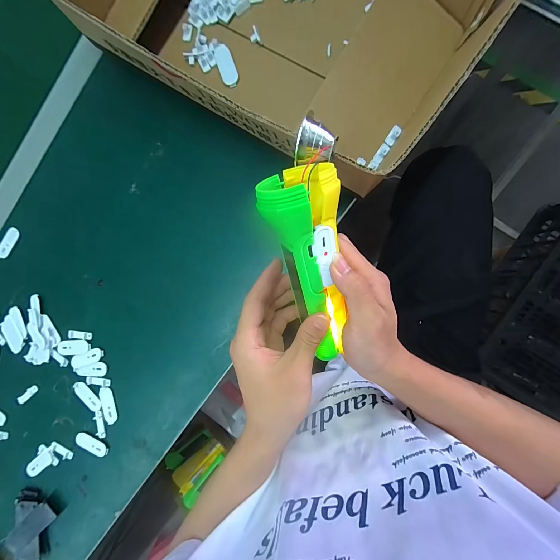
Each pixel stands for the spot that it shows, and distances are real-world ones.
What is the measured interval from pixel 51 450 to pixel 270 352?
411 millimetres

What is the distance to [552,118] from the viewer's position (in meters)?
0.870

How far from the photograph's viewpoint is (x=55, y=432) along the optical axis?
1.284ft

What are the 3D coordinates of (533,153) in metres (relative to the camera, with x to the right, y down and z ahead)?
(0.804, -0.402, 0.855)

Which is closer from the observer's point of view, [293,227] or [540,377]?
[293,227]

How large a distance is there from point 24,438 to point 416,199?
2.261ft

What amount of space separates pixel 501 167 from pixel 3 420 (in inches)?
54.57

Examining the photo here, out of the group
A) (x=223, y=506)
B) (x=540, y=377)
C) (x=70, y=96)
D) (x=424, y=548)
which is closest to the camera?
(x=424, y=548)

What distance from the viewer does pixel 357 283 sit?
191mm

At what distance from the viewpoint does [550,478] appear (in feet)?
0.729

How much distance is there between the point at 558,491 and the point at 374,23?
459 mm

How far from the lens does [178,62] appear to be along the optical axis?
333 millimetres

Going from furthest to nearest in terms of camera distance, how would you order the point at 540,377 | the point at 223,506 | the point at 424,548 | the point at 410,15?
1. the point at 540,377
2. the point at 410,15
3. the point at 223,506
4. the point at 424,548

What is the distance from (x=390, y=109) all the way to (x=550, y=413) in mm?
758

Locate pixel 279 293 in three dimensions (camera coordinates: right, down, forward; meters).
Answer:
(0.000, 0.012, 0.247)

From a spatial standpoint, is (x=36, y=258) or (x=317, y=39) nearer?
(x=317, y=39)

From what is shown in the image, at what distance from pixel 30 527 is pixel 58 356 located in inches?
9.97

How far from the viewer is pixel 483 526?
155 mm

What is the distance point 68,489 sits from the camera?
0.388 m

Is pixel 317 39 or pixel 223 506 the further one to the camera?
pixel 317 39

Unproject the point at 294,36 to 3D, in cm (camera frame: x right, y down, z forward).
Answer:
(1.7, -28.9, 31.9)

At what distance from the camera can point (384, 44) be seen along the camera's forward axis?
28.2cm

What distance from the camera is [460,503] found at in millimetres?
169
